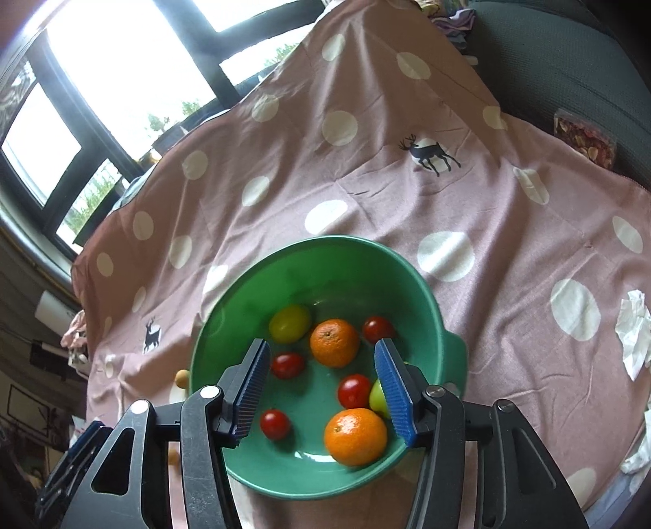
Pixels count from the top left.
Looking at this photo, is the spot at column 145, row 372 farther from the camera than the spot at column 209, row 79?
A) Yes
B) No
B
Depth to the spot at column 247, row 177, please.
A) 4.6 cm
B) 9.7 cm
C) 44.3 cm
D) 20.8 cm
C
I need to know if the spot at column 299, row 285 is closer than 19 cm to the camera.
A) Yes
B) No
B
